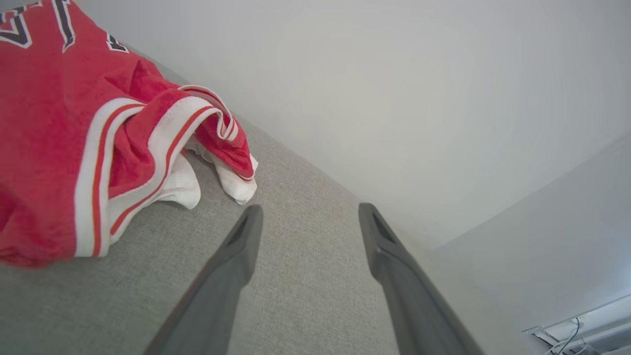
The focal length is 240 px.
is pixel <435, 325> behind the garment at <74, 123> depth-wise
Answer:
No.
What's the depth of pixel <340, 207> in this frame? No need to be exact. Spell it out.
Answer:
Thirty-seven centimetres.
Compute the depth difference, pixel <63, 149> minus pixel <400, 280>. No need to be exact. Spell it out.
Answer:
Six centimetres.
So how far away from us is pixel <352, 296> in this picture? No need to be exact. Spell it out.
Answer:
Twenty-six centimetres.
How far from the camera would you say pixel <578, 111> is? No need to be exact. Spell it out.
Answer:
Fifty-three centimetres.
